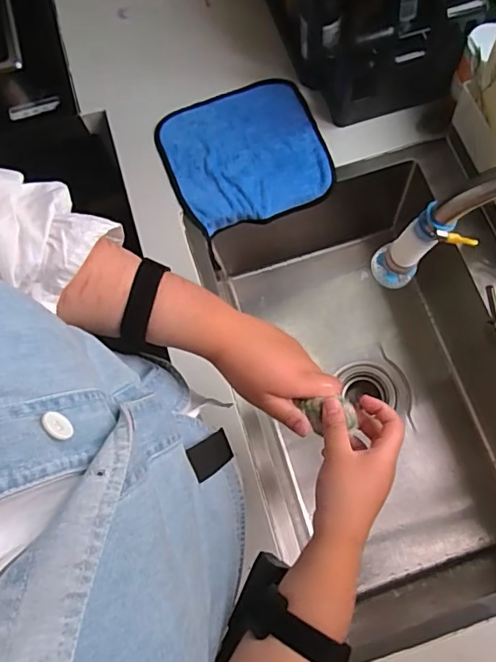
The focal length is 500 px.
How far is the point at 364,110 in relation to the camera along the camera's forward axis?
0.781 meters

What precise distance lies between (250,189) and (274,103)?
16.2 cm

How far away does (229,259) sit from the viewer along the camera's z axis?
895 mm

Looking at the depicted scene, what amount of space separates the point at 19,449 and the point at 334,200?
2.283 ft

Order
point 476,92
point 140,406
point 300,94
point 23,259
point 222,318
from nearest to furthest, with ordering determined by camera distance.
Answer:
point 140,406
point 23,259
point 222,318
point 476,92
point 300,94

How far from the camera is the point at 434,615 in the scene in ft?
1.907

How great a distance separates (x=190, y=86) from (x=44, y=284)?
2.157 ft

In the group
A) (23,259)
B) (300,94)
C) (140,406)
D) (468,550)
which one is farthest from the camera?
(300,94)

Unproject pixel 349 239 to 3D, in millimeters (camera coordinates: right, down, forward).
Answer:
(193, -171, 921)

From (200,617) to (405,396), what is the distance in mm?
659

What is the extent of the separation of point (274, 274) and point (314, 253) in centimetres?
8.6

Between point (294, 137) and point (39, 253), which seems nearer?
point (39, 253)

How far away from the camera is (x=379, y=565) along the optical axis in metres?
0.768

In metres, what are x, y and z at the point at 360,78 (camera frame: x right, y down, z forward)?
(0.178, -0.392, 0.772)

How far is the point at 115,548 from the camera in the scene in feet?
0.766

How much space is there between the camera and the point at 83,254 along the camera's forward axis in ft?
1.301

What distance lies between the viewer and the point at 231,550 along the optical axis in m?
0.449

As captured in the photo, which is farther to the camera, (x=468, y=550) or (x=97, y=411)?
(x=468, y=550)

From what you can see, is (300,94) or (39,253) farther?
(300,94)

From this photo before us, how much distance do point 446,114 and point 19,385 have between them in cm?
75.0

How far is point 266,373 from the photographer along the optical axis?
46.1 cm

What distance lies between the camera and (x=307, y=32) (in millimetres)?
772

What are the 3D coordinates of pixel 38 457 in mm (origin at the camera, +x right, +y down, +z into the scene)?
(-86, 53, 216)
